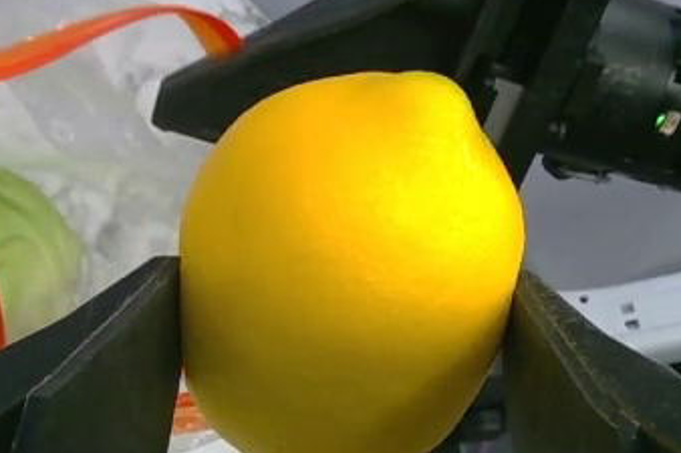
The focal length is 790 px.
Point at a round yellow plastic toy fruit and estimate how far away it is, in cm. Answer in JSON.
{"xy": [351, 236], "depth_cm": 11.8}
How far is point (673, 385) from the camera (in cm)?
8.9
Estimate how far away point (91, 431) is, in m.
0.099
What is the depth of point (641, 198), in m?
0.779
